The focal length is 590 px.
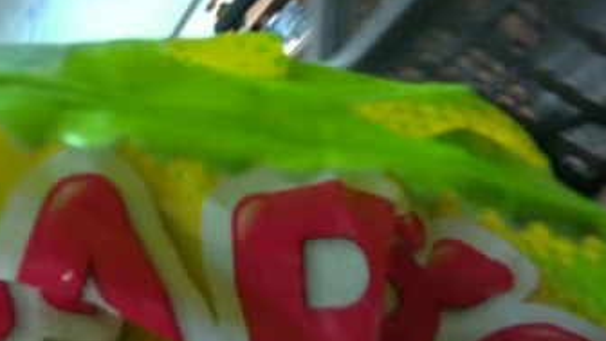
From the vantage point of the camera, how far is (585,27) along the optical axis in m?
0.389

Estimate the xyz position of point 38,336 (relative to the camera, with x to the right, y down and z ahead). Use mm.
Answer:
(-28, 18, 59)

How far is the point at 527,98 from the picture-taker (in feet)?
1.398

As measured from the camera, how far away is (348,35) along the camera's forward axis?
0.476m

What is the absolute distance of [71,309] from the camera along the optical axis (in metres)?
0.059

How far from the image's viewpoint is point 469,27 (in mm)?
384

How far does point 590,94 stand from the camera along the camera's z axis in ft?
1.401

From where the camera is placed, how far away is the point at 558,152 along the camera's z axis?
1.533 feet

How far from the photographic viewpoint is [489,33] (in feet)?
1.270

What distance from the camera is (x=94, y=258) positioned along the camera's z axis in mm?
57
